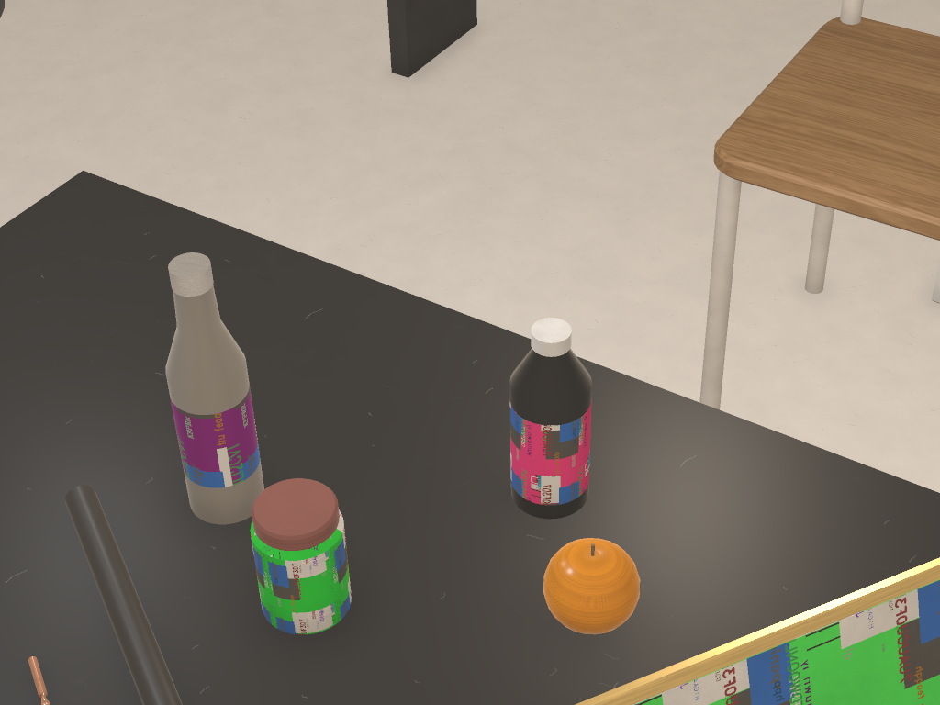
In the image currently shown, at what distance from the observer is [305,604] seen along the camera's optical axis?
1.179 metres

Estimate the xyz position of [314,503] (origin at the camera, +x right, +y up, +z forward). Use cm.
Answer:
(-11.0, -10.7, 116.5)

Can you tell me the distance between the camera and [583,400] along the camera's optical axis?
1.229 metres

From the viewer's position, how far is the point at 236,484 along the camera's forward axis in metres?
1.274

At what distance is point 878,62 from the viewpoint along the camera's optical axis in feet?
7.087

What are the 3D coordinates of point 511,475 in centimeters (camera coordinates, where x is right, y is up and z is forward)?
(3.3, -9.7, 129.7)

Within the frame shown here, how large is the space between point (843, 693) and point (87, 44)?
2.573 metres

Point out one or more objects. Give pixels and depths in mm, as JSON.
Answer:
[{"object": "jar", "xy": [300, 556], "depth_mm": 1150}]

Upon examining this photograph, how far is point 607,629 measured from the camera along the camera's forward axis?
1.176 metres

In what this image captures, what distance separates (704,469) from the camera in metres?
1.332

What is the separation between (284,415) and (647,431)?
306 mm

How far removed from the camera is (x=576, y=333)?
97.32 inches

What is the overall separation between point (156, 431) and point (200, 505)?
0.119 m

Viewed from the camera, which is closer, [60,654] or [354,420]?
[60,654]

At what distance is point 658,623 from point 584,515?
4.83 inches

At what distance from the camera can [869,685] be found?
952 millimetres

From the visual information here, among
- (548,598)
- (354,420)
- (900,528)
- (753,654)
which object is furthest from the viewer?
(354,420)
